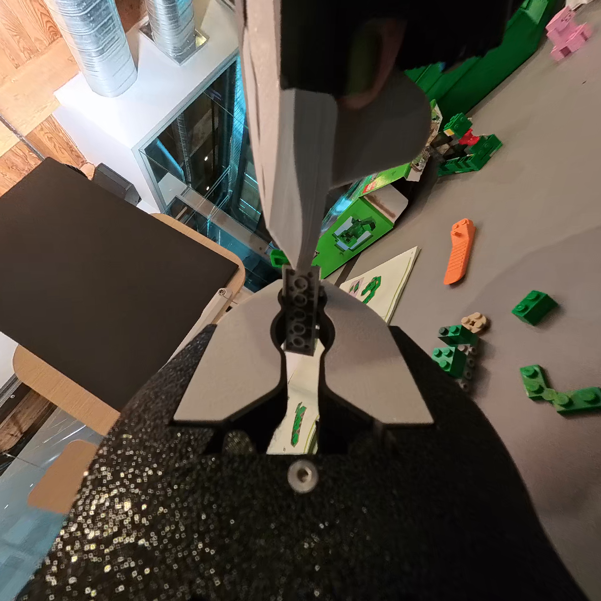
Question: how far apart the point at (469, 92) and the point at (224, 301)
Measure in m. Format: JSON
Answer: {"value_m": 0.527}

Question: please estimate depth for the point at (224, 301)
Measure in m. Format: JSON
Answer: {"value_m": 0.421}

Question: is the point at (178, 9) behind the point at (469, 92) depth-wise
Format: JSON
Answer: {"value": true}

